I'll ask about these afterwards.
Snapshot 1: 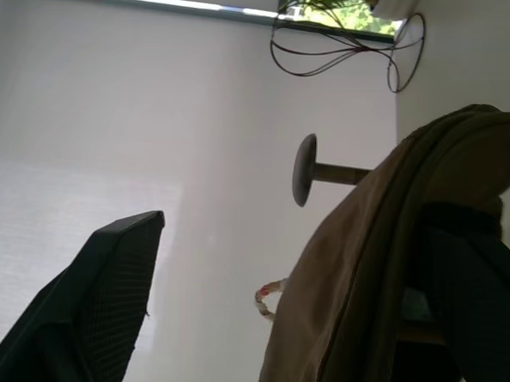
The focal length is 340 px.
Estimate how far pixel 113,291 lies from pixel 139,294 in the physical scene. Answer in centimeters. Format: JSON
{"result_cm": 1.6}
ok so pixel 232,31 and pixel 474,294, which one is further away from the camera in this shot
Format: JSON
{"result": "pixel 232,31"}
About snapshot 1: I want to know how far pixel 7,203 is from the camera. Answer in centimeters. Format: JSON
{"result_cm": 76.9}
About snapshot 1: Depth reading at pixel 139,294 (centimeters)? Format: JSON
{"result_cm": 8.4}
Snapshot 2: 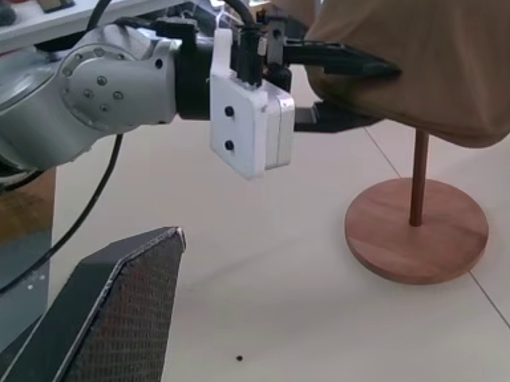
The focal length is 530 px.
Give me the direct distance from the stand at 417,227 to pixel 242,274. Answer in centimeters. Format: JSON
{"result_cm": 17.2}
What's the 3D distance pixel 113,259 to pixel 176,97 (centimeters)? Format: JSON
{"result_cm": 25.6}
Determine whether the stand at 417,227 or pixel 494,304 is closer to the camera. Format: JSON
{"result": "pixel 494,304"}
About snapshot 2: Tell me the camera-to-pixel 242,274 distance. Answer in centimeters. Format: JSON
{"result_cm": 49.0}
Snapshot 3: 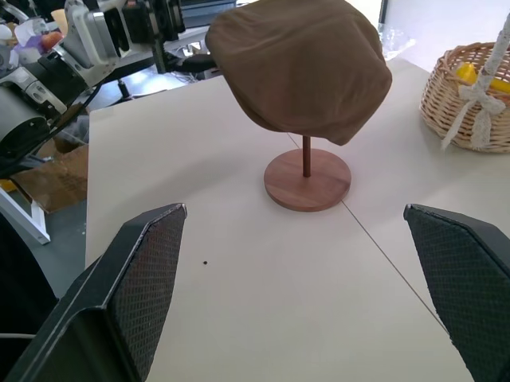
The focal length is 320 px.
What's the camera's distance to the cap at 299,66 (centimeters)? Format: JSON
{"result_cm": 32.1}
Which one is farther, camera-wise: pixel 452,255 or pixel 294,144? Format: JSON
{"result": "pixel 294,144"}
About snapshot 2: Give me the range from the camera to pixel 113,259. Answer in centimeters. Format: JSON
{"result_cm": 7.9}
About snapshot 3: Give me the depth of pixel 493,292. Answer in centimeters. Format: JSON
{"result_cm": 6.5}
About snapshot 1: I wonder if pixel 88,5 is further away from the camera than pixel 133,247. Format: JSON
{"result": true}
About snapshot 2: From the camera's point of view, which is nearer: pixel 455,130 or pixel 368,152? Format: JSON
{"result": "pixel 455,130"}
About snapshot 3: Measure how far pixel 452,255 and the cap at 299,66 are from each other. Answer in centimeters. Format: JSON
{"result_cm": 28.1}
